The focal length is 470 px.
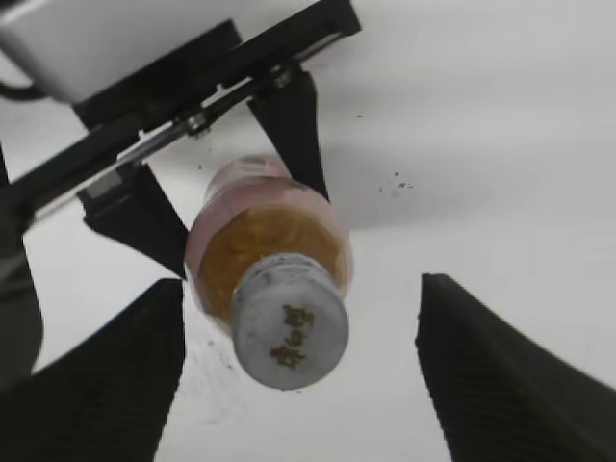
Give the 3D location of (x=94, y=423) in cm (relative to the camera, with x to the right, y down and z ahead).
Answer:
(-3.2, 3.2, 7.1)

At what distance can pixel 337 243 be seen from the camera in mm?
171

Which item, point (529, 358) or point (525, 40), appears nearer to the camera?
point (529, 358)

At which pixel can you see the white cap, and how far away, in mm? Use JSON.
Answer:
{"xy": [290, 328], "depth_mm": 120}

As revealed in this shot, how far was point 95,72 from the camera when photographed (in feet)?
0.356

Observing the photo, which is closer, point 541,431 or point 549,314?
point 541,431

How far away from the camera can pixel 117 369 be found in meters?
0.081

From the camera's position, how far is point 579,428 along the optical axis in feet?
0.199

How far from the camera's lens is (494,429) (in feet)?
0.262

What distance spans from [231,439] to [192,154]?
0.217m

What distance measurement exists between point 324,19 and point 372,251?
7.74 inches

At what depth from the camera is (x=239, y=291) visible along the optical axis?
12.9 centimetres

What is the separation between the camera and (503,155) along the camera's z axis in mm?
354

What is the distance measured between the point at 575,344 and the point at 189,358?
1.014 feet

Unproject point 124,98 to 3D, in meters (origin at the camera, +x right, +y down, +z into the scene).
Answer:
(-0.063, -0.038, 0.160)

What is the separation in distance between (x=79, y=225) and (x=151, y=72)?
0.659 feet

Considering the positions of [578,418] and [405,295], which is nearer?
[578,418]

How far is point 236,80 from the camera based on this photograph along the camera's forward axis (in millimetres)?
185
